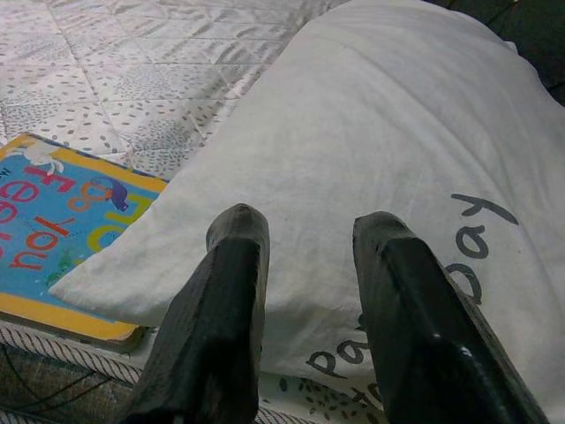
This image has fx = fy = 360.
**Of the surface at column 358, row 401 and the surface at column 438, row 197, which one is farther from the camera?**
The surface at column 358, row 401

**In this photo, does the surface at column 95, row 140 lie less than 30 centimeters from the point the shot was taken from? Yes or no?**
No

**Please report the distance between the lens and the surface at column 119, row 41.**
~57.7 centimeters

